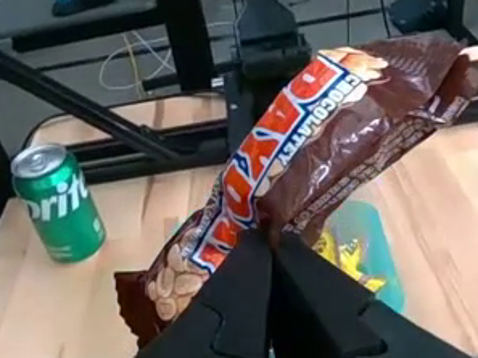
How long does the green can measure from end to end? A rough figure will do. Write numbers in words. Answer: one hundred thirty millimetres
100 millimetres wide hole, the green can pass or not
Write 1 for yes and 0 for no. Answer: 1
